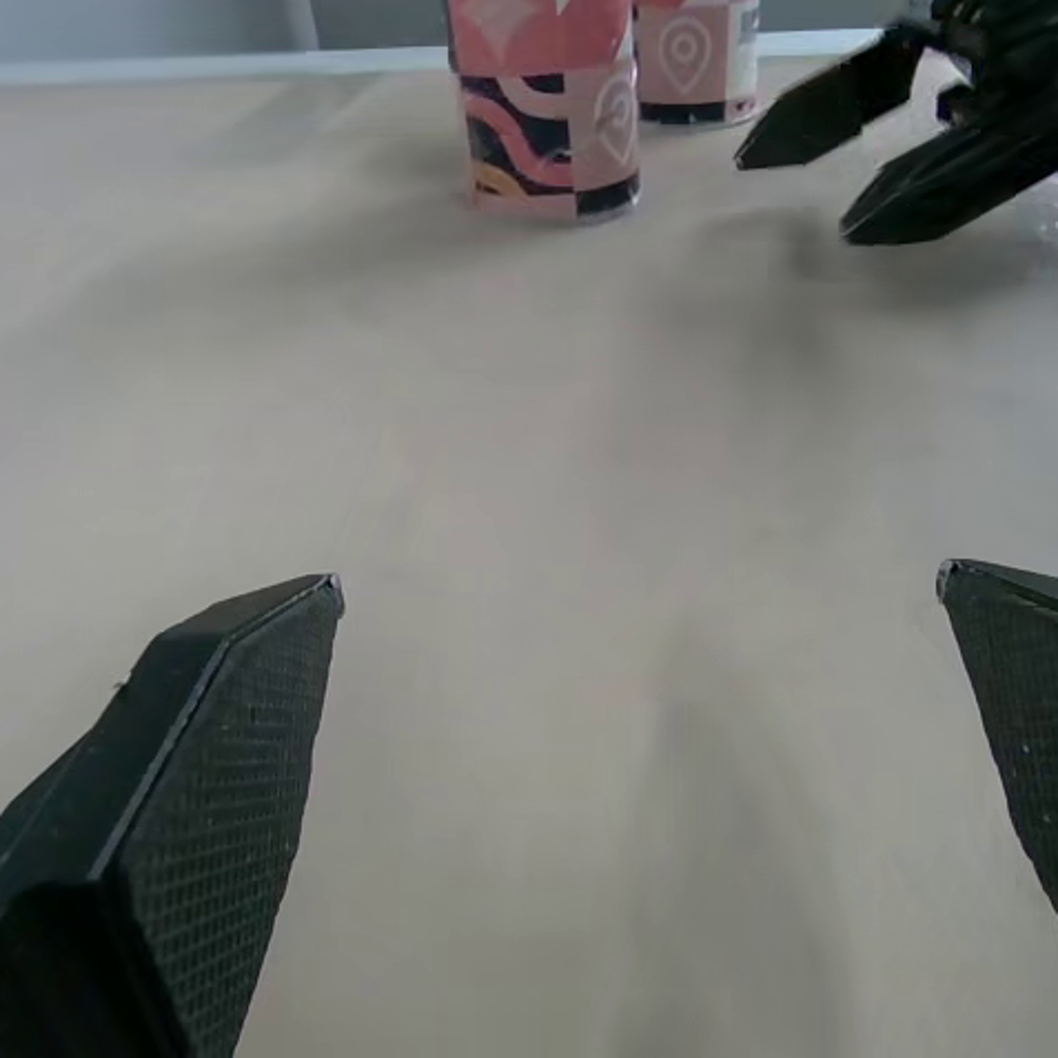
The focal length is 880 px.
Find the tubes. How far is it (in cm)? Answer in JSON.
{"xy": [548, 107], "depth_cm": 30.9}
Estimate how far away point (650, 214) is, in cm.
34.7
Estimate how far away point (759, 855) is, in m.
0.13
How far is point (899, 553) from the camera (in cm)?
17.8
